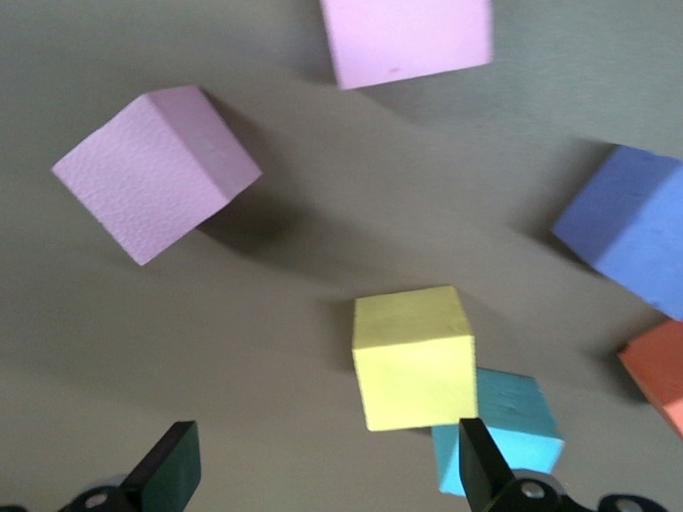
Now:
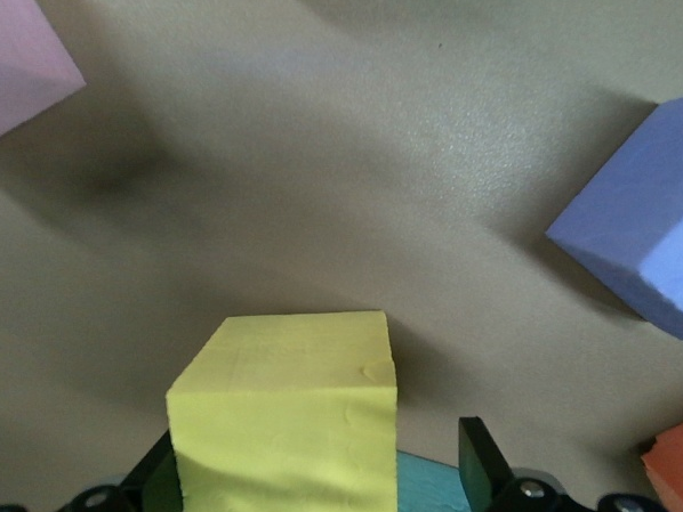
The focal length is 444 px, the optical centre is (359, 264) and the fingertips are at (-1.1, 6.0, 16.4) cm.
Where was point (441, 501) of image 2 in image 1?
[496, 391]
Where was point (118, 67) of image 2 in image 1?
[281, 161]
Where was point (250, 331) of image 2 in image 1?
[377, 307]
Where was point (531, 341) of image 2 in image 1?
[544, 293]
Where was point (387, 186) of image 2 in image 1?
[447, 211]
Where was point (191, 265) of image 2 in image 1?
[330, 270]
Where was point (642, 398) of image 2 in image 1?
[618, 320]
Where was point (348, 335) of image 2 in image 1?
[436, 305]
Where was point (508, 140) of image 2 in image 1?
[521, 175]
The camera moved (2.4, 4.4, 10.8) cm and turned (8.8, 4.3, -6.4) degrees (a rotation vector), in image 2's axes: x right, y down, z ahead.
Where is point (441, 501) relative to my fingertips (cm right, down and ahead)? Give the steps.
Match in image 1: (496, 391)
Lens distortion: small
With the camera's turn undone = (496, 391) rotated by (-8.8, -4.3, 6.4) degrees = (448, 479)
Parallax in y = 479 − 501 = -22 px
Pixels from centre = 479 − 264 = 215 px
Depth = (focal length × move down − pixels from centre × move ahead) ÷ parallax = (444 × 4.4 − 215 × 10.8) ÷ (-22) = (1953.6 − 2322) ÷ (-22) = -368.4 ÷ (-22) = 16.7 cm
Right of the camera = (x − centre x) × depth ÷ focal length = (441 − 359) × 16.7 ÷ 444 = 3.1 cm
Down from the camera = (y − centre y) × depth ÷ focal length = (501 − 264) × 16.7 ÷ 444 = 8.9 cm
From the fingertips = (right, down, depth) − fingertips = (3.1, 8.9, 16.7) − (-1.1, 6.0, 16.4) = (4.2, 2.9, 0.3) cm
Between the fingers? no
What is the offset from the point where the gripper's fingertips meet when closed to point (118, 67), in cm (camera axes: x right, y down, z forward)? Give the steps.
Match in image 1: (281, 161)
Lens distortion: small
With the camera's turn undone = (281, 161) rotated by (-8.8, -4.3, 6.4) degrees = (257, 220)
Parallax in y = 220 − 67 = 153 px
Pixels from centre = 220 − 264 = -44 px
Depth = (focal length × move down − pixels from centre × move ahead) ÷ parallax = (444 × 4.4 − (-44) × 10.8) ÷ 153 = (1953.6 − (-475.2)) ÷ 153 = 2428.8 ÷ 153 = 15.9 cm
Right of the camera ≈ -8.8 cm
Down from the camera ≈ -7.1 cm
From the fingertips = (right, down, depth) − fingertips = (-8.8, -7.1, 15.9) − (-1.1, 6.0, 16.4) = (-7.7, -13.1, -0.5) cm
Between the fingers? no
